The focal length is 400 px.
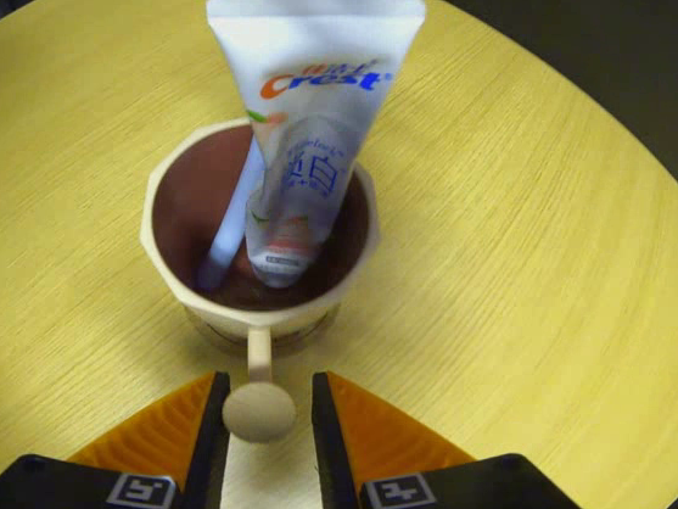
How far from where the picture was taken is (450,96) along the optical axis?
348mm

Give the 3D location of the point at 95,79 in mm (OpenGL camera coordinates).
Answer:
(-243, 199, -301)

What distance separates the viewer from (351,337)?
0.251 m

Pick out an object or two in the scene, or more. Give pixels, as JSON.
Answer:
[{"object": "white toothpaste tube", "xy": [315, 127]}, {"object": "cream cup", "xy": [259, 317]}]

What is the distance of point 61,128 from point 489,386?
0.434 metres

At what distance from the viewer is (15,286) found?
0.745 feet

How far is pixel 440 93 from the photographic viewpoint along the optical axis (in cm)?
34.7

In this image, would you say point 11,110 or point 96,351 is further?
point 11,110

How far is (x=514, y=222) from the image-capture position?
0.300 m

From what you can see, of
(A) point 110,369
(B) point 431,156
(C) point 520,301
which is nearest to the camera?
(A) point 110,369

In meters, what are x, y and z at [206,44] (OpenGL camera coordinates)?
(-0.132, 0.248, -0.334)

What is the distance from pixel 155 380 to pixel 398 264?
19.0 cm

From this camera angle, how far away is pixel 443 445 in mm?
97

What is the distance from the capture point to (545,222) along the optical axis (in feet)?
0.993

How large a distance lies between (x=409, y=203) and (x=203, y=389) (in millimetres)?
223

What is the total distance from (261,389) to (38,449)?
0.753 feet

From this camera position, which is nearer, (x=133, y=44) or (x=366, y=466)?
(x=366, y=466)

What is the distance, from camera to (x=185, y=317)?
24.5cm
